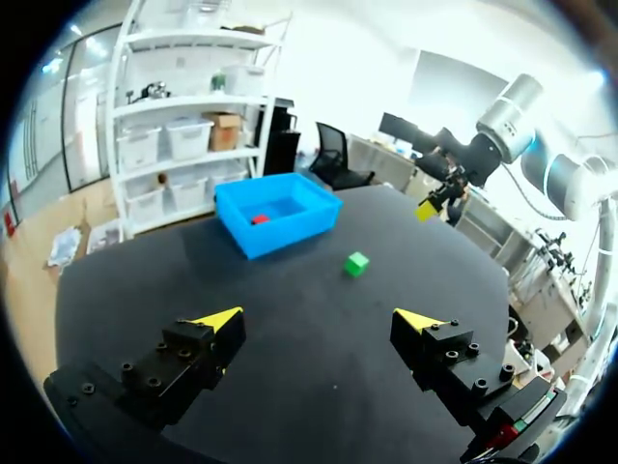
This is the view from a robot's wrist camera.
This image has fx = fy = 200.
Determine whether the spot at 421,145 or the spot at 304,84 is closer to the camera. The spot at 304,84
What depth would a depth sensor at the camera report for the spot at 379,213? A rough figure will do. 0.6 meters
The spot at 267,77 is how far from the camera? A rough figure will do. 1.2 meters
What is the true 3D distance from the spot at 267,77 to the spot at 379,213? A rough figure will do. 1.5 meters
Distance from camera to the spot at 239,91: does it exceed 0.5 meters? Yes
